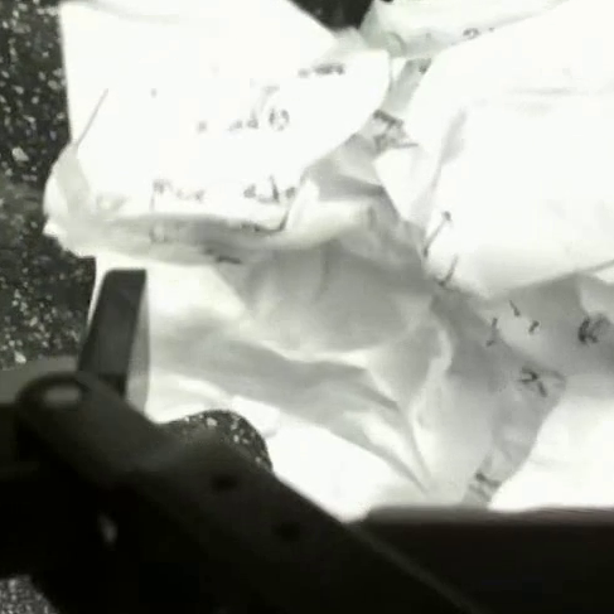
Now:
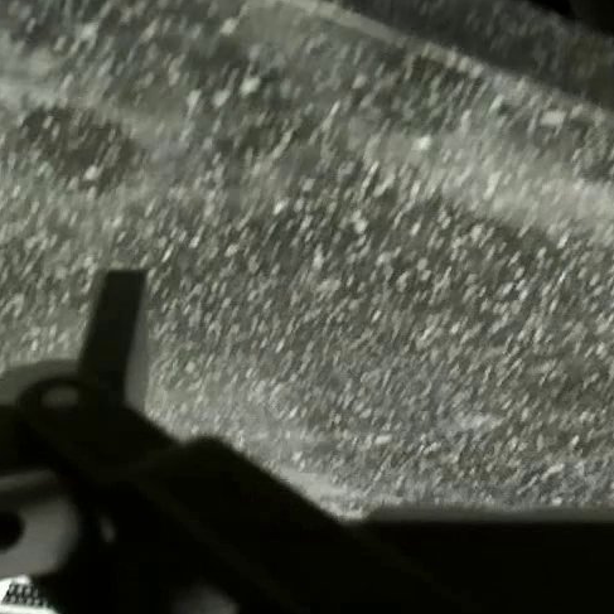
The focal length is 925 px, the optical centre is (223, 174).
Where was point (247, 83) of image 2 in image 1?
out of view
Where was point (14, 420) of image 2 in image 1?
on the gripper
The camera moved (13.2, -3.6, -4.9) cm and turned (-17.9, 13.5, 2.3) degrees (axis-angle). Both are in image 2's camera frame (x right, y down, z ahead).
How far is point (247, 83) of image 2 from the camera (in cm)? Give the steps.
Same point in image 1: out of view, so can't triangulate
Estimated depth ≈ 22.5 cm
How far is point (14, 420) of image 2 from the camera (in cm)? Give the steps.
Same point in image 1: it moves with the camera, so can't triangulate
Estimated depth ≈ 11.2 cm
